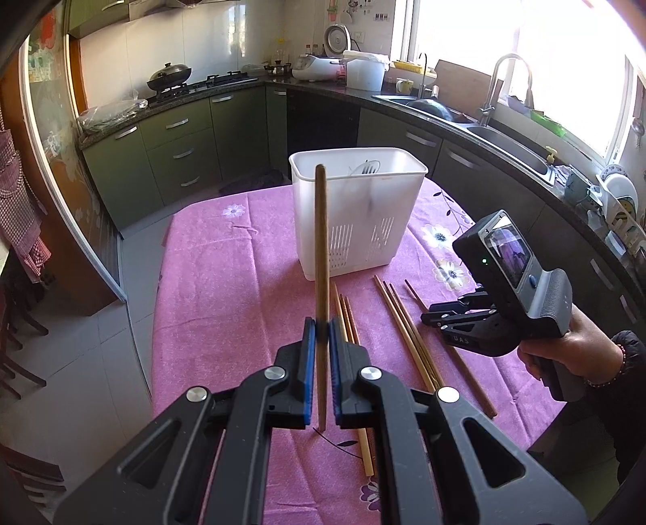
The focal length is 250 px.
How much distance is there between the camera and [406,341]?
27.5 centimetres

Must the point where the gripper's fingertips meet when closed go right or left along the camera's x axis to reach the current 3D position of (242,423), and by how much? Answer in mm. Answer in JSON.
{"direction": "left", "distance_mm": 21}

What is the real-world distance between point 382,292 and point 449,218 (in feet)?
0.826

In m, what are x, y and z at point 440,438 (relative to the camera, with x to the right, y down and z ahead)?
(0.036, 0.052, 0.054)

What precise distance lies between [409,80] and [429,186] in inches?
41.81

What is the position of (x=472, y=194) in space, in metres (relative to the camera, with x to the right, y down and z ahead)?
(0.507, -0.235, 0.692)

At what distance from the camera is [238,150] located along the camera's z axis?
157.3cm

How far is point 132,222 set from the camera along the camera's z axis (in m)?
1.357

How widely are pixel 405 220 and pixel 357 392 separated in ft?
0.829

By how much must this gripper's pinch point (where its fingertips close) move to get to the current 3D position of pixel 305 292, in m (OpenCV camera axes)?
(-0.019, 0.001, 0.189)

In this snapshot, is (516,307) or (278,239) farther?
(278,239)

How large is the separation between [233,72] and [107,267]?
1611 millimetres

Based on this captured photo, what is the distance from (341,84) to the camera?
1113 millimetres

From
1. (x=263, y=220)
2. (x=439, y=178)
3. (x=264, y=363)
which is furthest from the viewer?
(x=439, y=178)

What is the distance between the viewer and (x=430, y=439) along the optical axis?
6.0cm

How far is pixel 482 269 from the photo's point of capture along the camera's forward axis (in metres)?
0.166

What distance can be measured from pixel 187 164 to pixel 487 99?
176.0cm

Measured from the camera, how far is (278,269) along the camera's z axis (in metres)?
0.343

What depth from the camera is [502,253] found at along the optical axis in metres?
0.158

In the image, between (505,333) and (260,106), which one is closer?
(505,333)

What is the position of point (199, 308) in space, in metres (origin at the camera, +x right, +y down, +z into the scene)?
(-0.158, 0.058, 0.294)

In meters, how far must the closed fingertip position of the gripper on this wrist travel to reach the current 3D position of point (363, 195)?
0.155

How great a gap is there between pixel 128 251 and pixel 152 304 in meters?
0.549

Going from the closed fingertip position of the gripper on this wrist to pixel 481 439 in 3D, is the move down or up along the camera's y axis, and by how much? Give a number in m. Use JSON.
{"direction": "down", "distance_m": 0.016}

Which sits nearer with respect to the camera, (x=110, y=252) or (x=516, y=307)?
(x=516, y=307)

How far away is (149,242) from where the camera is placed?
1.353 metres

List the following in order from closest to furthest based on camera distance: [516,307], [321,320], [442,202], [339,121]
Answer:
[321,320] → [516,307] → [442,202] → [339,121]
